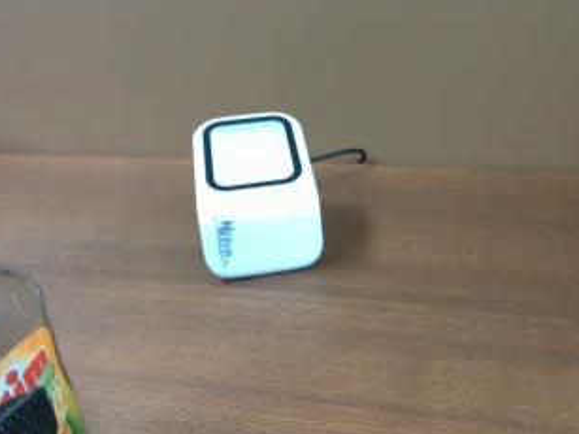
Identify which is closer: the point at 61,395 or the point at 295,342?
the point at 61,395

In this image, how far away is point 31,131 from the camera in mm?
732

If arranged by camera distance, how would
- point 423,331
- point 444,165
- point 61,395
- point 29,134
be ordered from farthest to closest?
1. point 29,134
2. point 444,165
3. point 423,331
4. point 61,395

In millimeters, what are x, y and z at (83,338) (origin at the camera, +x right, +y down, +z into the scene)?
(-134, 80, 422)

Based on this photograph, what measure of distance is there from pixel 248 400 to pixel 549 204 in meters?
0.325

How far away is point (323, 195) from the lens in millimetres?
578

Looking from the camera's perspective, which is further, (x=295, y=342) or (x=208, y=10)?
(x=208, y=10)

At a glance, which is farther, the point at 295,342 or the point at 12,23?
the point at 12,23

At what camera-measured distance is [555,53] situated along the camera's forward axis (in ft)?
1.737

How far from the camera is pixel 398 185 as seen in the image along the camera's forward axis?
22.83 inches

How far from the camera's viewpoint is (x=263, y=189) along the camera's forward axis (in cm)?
45.6

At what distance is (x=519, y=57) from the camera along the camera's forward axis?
540mm

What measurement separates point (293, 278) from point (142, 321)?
110mm

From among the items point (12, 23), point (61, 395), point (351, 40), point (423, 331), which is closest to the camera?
point (61, 395)

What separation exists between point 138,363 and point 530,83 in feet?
1.359

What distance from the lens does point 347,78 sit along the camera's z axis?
59.6 cm

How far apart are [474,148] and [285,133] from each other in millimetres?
211

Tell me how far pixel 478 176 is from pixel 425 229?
0.394 ft

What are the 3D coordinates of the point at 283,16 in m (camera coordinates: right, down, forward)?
(-0.004, -0.192, 0.583)

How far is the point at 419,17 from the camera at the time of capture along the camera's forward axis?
54.8cm

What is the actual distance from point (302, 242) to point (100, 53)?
34.3cm

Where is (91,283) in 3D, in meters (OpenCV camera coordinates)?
(-0.148, 0.050, 0.480)

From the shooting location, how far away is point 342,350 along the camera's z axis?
1.258ft
